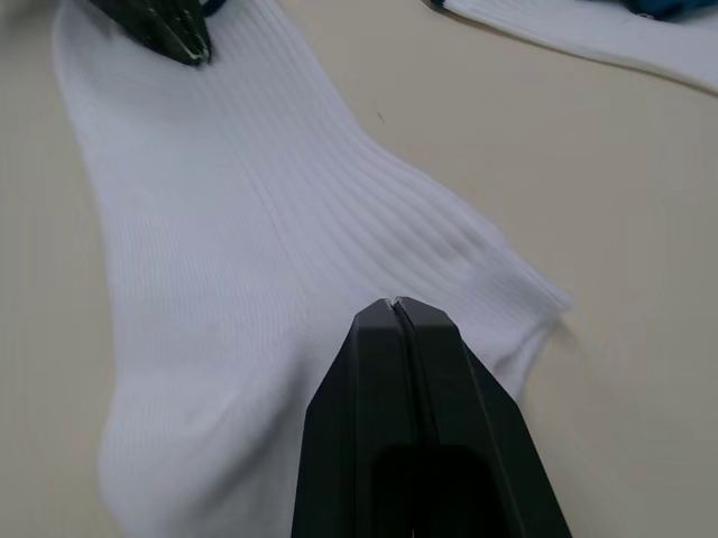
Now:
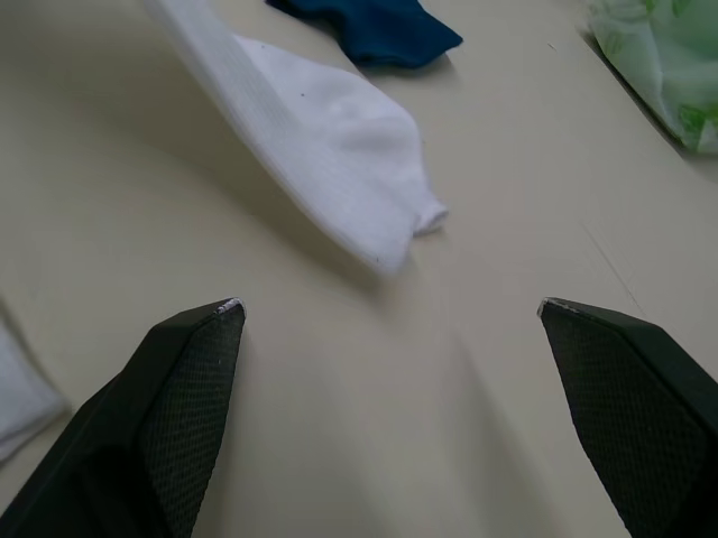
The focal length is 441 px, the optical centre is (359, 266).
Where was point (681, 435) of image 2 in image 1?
on the gripper
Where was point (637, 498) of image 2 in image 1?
on the gripper
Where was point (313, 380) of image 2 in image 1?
out of view
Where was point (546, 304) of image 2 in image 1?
on the gripper
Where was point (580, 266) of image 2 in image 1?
out of view
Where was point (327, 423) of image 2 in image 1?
out of view
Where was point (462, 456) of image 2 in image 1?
out of view
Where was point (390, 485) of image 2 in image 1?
out of view
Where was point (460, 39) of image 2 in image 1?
out of view
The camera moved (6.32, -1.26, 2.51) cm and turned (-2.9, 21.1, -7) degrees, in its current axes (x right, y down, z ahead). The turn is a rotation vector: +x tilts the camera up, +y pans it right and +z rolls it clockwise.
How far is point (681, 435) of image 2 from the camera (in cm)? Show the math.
Match in image 1: it moves with the camera, so can't triangulate
Depth by eye ≈ 5.9 cm
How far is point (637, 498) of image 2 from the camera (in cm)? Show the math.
Match in image 1: it moves with the camera, so can't triangulate
Depth by eye ≈ 6.8 cm
